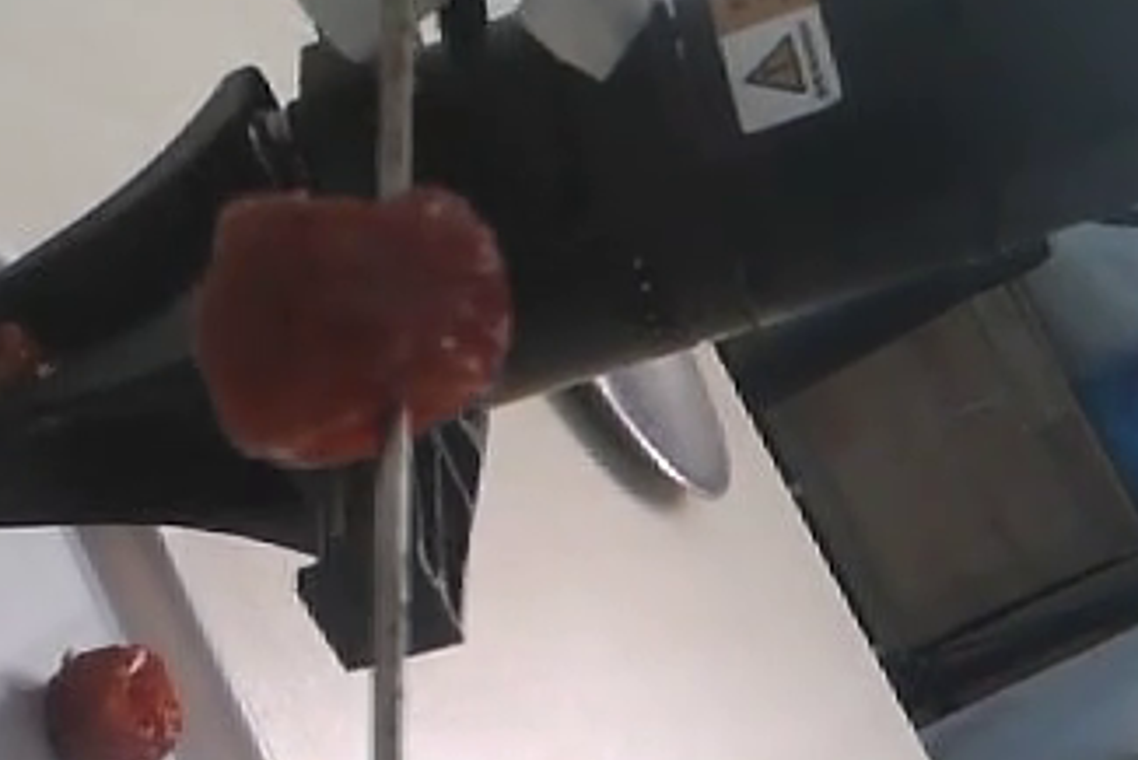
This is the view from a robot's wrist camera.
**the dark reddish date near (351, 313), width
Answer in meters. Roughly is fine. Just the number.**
0.02

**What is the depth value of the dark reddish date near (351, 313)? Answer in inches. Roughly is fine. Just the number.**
5

